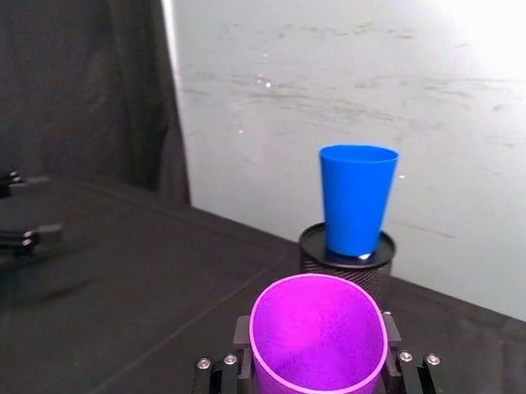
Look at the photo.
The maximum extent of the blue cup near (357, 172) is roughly 9.5 cm.
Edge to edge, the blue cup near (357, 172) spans 5.0 cm.
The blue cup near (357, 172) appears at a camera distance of 28.2 cm.
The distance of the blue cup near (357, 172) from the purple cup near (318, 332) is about 14.3 cm.
